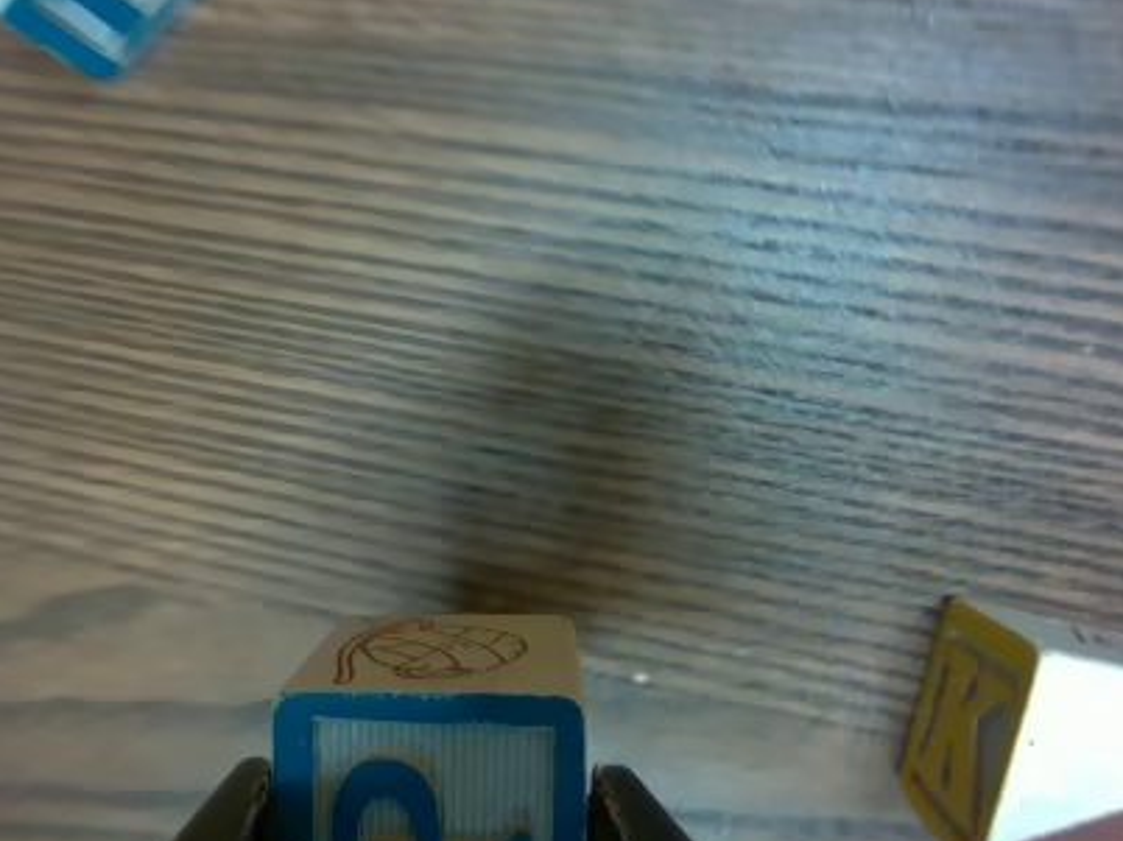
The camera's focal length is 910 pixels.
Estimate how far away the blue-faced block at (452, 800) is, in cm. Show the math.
Actual size: about 2.9 cm
Opposite edges: (277, 800), (585, 800)
Size in pixels = 585 - 277 = 308 px
Distance = focal length * actual size / size in pixels = 910 * 2.9 / 308 = 8.6 cm
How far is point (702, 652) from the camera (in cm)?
13.8
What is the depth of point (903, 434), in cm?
12.9
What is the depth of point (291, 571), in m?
0.149
